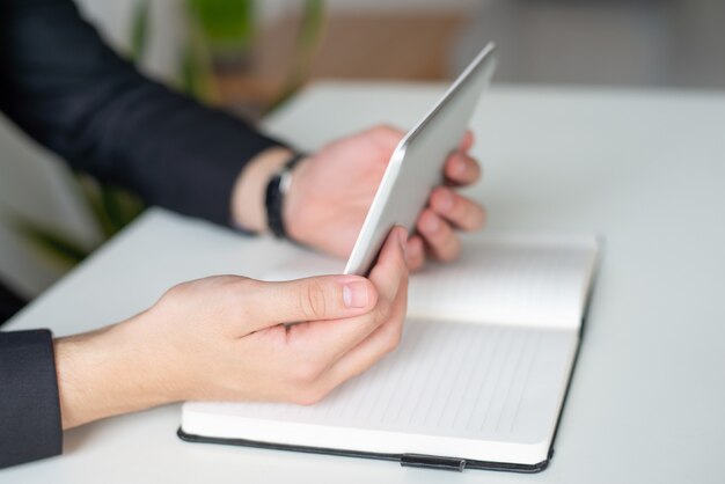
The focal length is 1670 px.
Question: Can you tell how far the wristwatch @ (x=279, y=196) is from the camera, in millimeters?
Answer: About 1258 millimeters from the camera.

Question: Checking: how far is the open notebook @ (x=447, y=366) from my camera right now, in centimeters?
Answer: 102.5 centimeters.

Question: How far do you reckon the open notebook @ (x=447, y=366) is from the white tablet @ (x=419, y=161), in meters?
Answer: I get 0.127 meters.

